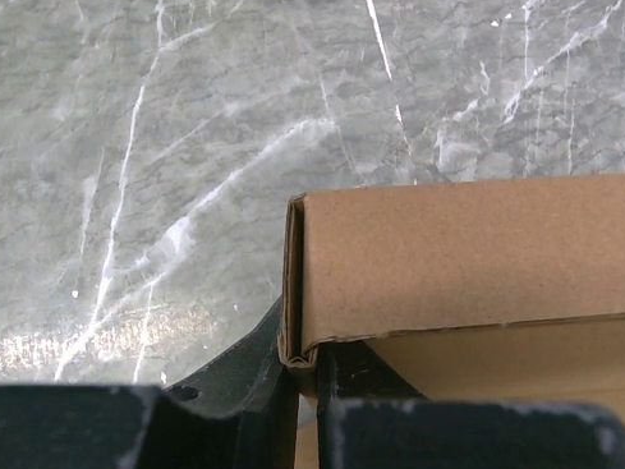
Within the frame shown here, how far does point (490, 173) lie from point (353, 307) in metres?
0.174

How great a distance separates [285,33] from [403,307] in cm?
19.6

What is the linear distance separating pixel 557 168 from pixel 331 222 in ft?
0.636

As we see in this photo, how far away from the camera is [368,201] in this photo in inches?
4.34

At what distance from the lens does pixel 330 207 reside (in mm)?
109

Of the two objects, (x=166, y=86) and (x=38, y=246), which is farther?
(x=166, y=86)

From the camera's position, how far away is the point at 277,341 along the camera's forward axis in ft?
0.342

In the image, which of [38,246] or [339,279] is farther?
[38,246]

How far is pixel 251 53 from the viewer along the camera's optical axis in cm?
24.9

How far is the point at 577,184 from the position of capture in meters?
0.113

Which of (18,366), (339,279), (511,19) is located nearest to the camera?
(339,279)

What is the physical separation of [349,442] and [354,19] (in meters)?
0.264

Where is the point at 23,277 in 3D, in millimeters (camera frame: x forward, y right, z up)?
(207, -118, -18)

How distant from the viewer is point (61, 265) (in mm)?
210

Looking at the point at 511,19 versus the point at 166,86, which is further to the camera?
the point at 511,19

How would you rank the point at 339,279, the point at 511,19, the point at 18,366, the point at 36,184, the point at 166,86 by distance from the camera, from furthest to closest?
the point at 511,19
the point at 166,86
the point at 36,184
the point at 18,366
the point at 339,279

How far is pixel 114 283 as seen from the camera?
0.211 m

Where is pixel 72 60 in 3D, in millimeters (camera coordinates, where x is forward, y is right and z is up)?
(236, -111, 80)

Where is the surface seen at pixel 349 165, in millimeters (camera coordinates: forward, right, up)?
(239, 18, 33)

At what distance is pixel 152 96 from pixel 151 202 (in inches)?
2.05

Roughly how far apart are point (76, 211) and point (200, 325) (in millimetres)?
72

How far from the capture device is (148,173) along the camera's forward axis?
8.88 inches

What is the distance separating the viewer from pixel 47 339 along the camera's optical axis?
202 mm
